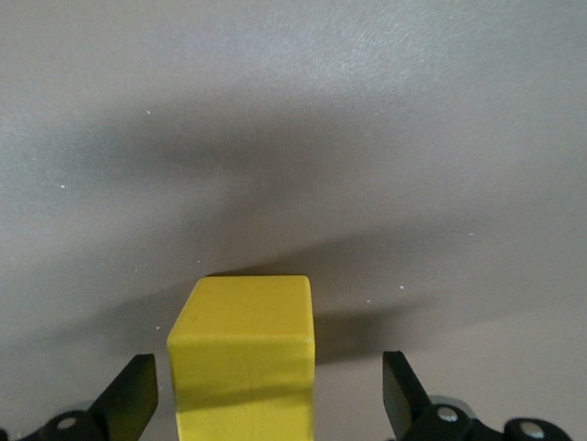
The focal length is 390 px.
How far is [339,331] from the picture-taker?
18.4 cm

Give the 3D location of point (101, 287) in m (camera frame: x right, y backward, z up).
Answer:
(-0.089, -0.178, -0.031)

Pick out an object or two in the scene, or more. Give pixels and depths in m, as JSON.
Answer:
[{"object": "yellow block", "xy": [242, 372], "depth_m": 0.134}]

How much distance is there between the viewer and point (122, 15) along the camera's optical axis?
0.474ft

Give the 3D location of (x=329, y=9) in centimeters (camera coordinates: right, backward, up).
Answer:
(1.3, -14.3, 7.9)

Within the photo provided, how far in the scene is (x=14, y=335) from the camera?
0.18 metres

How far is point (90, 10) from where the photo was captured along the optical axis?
0.14 metres

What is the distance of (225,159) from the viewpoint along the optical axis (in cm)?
16.1

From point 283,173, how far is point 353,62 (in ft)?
0.17

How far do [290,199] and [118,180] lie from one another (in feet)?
0.24

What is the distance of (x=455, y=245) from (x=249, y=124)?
0.341 ft

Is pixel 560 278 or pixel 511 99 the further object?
pixel 560 278

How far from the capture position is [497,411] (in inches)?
7.72

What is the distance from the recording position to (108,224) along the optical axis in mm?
169

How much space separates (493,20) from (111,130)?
0.511 feet

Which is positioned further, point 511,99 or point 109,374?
point 109,374

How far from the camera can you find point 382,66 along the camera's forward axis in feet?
0.49
